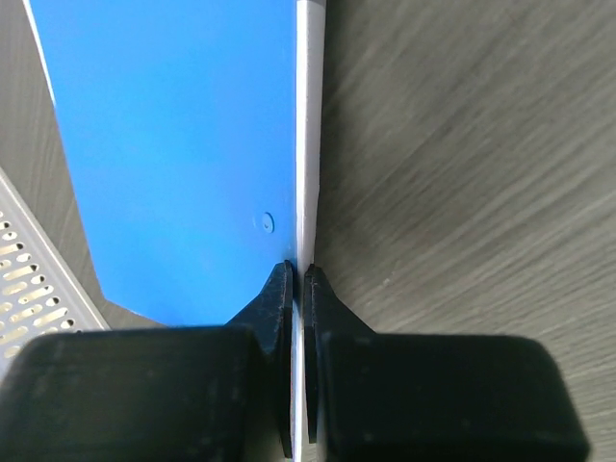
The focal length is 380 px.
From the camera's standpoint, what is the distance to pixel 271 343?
0.245ft

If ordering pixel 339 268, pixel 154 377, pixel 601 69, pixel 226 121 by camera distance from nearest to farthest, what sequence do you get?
1. pixel 154 377
2. pixel 601 69
3. pixel 226 121
4. pixel 339 268

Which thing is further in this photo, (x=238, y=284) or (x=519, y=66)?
(x=238, y=284)

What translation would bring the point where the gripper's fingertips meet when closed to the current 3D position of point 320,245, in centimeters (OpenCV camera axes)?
(0.8, -1.1, 3.1)

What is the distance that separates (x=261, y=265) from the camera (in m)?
0.175

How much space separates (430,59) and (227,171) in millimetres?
94

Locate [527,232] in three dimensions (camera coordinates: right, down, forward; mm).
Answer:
(76, 1, 130)

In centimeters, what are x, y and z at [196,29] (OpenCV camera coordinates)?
(-4.6, -8.2, 15.2)

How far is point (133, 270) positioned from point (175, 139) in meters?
0.133

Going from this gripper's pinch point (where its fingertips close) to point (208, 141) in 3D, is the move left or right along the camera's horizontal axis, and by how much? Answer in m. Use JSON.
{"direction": "left", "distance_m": 0.043}

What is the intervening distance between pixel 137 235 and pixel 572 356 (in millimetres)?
245

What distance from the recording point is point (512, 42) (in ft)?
0.376

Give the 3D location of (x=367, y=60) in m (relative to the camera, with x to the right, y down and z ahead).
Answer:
(0.021, -0.063, 0.139)

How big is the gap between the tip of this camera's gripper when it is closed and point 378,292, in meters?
0.042

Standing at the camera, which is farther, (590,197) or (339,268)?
(339,268)

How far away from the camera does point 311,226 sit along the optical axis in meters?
0.155

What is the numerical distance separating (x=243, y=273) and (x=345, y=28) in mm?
117

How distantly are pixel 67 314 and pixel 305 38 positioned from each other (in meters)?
0.329

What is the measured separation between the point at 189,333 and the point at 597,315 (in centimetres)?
14.4

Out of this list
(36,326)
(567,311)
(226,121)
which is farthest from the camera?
(36,326)

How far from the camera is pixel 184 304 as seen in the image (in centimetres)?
24.4

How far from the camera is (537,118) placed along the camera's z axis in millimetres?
118

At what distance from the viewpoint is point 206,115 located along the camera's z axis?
16.5 cm

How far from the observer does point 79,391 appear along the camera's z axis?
3.1 centimetres

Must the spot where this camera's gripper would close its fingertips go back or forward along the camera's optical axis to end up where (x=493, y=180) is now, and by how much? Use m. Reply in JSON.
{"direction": "back", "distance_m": 0.019}

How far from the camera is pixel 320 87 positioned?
0.138 m

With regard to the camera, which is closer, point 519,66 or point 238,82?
point 519,66
